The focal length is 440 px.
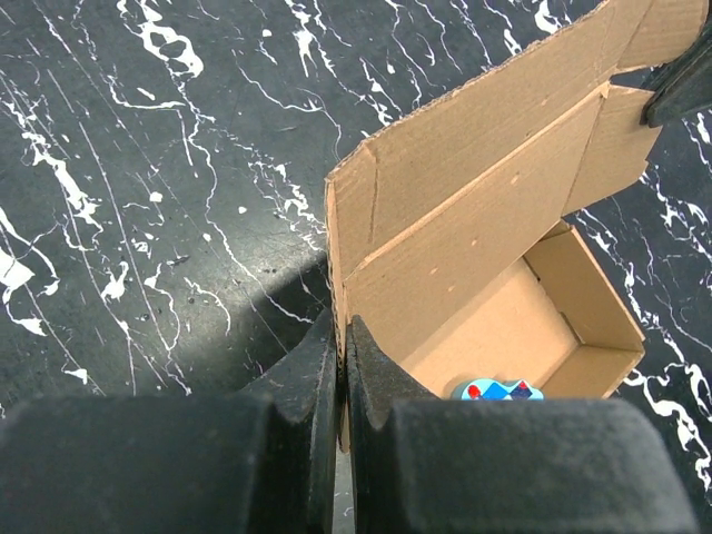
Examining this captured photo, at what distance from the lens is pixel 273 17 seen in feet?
0.965

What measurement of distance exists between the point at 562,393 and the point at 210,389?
0.225m

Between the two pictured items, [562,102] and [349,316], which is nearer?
[349,316]

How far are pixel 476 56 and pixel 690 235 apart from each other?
0.252 m

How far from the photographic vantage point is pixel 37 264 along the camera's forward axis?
0.224 meters

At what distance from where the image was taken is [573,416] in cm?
3.3

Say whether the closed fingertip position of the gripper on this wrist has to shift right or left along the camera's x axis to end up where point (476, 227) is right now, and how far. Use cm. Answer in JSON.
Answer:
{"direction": "right", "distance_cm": 5.8}

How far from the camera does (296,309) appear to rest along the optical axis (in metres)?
0.263

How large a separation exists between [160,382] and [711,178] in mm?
505

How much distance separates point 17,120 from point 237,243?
13.3cm

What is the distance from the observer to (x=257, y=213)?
266 mm

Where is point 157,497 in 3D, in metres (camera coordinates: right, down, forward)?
(-0.013, 0.015, 0.029)

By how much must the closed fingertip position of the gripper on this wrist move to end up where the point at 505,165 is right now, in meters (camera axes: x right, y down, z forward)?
(0.066, -0.062, 0.028)

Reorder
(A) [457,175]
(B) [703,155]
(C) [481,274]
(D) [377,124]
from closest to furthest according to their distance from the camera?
(A) [457,175] → (C) [481,274] → (D) [377,124] → (B) [703,155]

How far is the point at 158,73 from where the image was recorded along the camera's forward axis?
0.262 metres

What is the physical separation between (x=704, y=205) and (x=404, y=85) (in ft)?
1.026

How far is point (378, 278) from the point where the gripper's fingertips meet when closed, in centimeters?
2.3

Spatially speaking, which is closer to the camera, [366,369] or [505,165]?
[366,369]

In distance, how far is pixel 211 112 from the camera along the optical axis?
26.8cm

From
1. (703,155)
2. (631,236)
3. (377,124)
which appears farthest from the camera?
(703,155)

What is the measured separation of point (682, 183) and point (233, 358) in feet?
1.392

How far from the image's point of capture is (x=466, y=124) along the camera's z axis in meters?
0.138

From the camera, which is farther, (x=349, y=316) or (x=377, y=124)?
(x=377, y=124)

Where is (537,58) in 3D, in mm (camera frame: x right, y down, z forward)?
(63, -71, 144)

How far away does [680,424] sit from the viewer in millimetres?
344

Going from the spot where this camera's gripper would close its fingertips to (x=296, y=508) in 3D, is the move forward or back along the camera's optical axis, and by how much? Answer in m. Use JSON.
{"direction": "back", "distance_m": 0.094}

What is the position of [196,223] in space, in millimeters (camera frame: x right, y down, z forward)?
(-88, -27, 253)
